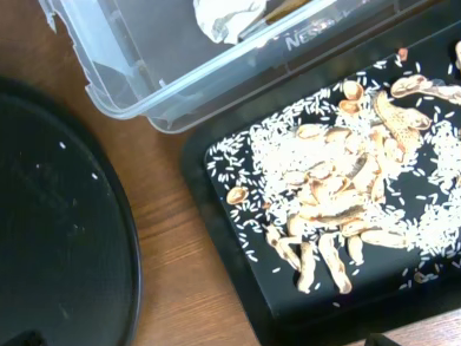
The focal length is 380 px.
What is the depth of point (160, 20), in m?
0.32
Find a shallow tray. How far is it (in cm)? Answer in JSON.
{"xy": [303, 324], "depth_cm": 31.5}
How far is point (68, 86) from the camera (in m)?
0.35
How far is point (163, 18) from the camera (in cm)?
32.1
